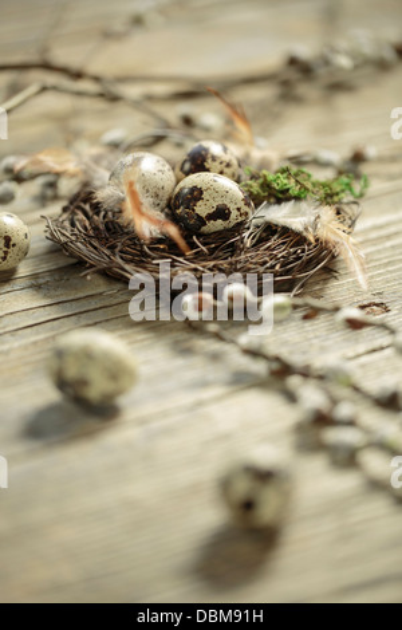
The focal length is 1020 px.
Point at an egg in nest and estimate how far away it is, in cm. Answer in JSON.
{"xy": [209, 204], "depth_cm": 39.7}
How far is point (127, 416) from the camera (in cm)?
34.1
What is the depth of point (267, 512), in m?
0.30
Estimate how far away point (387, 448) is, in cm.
32.2
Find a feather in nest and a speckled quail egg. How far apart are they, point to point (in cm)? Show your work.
Feather in nest: at (316, 231), depth ≈ 40.0 cm
Speckled quail egg: at (91, 366), depth ≈ 33.1 cm
Offset in the image plane ≈ 9.5 cm
Depth offset = 40.0 - 33.1 = 6.9 cm
Distance = √(offset in the image plane² + depth offset²) = √(9.5² + 6.9²) = 11.7 cm
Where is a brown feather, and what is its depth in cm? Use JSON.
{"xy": [149, 219], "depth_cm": 39.8}
